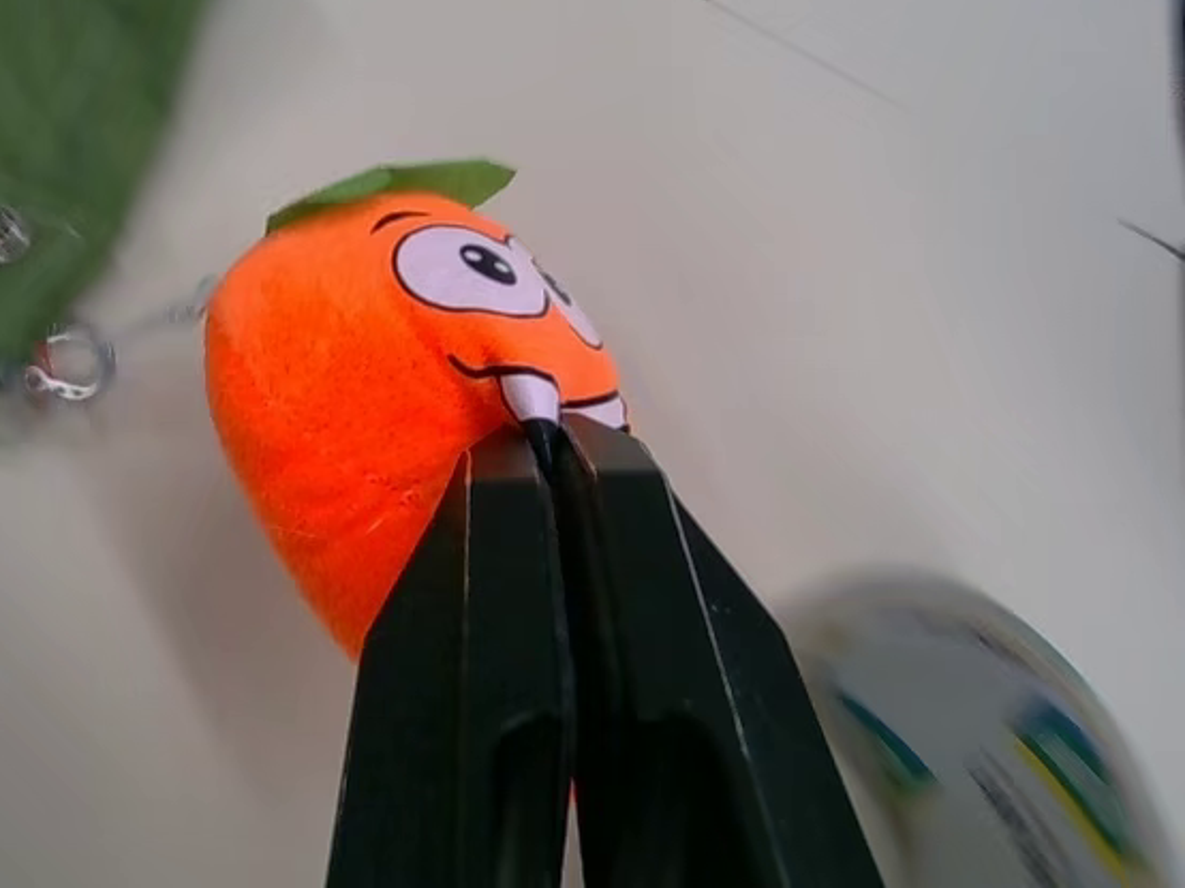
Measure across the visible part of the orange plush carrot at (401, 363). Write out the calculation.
Actual span ≈ 5.1 cm
Opposite edges: (247, 493), (529, 257)
Apparent span = √((529 − 247)² + (493 − 257)²) = 368 px
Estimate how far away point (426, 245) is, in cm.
11.5
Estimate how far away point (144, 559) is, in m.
0.159
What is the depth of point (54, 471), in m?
0.164
